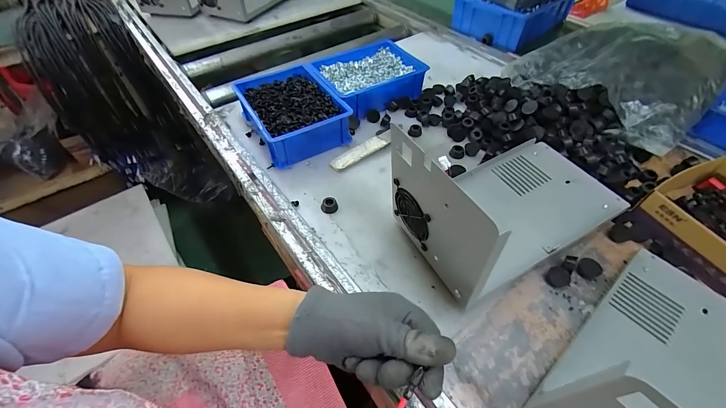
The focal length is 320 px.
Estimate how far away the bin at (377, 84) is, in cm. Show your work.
Edge pixels: (311, 64), (429, 67)
True size ≈ 23.4 cm
Size in pixels = √((429 − 311)² + (67 − 64)²) = 118 px
Distance from the camera = focal length × true size / size in pixels = 320 × 23.4 / 118 = 63.5 cm
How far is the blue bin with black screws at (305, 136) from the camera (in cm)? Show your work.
Edge pixels: (258, 134), (345, 102)
True size ≈ 16.5 cm
Size in pixels = √((345 − 258)² + (134 − 102)²) = 93 px
Distance from the camera = focal length × true size / size in pixels = 320 × 16.5 / 93 = 56.8 cm
